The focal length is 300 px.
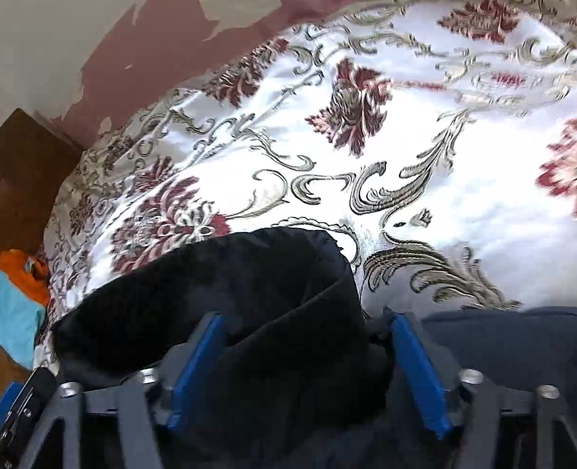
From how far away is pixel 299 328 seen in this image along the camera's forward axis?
0.350 ft

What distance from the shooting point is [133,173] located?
22.67 inches

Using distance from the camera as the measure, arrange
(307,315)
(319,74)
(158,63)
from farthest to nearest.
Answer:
(158,63) → (319,74) → (307,315)

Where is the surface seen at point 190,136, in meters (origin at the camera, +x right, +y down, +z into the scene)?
(-0.177, -0.175, 0.485)

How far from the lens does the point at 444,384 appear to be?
59mm

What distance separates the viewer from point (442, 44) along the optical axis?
0.859ft

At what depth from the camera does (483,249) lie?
0.116 metres

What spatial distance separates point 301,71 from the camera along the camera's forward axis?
37.2 centimetres

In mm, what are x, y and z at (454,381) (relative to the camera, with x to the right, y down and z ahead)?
(42, 37, 59)

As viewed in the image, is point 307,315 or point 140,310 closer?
point 307,315

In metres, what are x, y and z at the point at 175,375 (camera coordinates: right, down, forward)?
(-0.031, 0.037, 0.068)

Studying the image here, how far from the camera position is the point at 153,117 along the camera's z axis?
58.4 centimetres

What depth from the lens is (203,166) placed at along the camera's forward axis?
0.267m

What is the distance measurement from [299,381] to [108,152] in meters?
0.832

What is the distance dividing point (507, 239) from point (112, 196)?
736mm

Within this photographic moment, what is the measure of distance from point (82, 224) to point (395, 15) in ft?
2.900

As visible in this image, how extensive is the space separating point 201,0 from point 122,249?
73.1 cm

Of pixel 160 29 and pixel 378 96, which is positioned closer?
pixel 378 96

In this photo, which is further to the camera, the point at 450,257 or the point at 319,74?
the point at 319,74

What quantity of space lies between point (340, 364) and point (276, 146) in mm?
210

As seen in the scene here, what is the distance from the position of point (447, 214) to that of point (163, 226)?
21.5 centimetres

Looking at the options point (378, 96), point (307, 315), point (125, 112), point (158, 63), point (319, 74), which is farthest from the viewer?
point (125, 112)

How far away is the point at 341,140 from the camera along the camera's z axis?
269 mm
